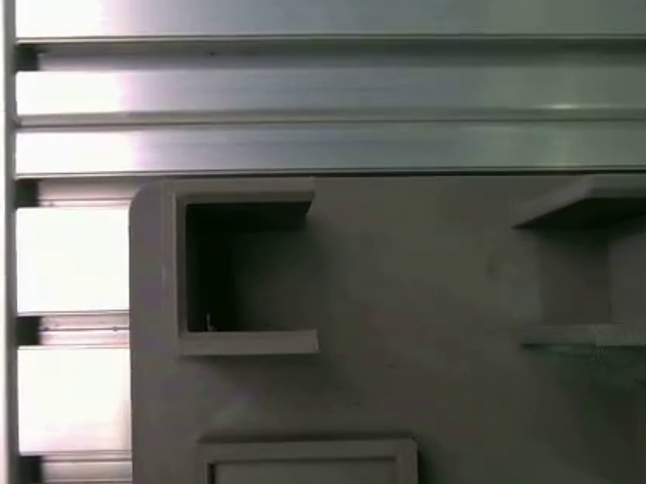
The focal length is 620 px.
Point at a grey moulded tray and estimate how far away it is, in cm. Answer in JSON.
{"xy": [635, 252], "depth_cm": 16.0}
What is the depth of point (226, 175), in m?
0.181
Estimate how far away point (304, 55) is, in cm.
18.3
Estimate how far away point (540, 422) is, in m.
0.172
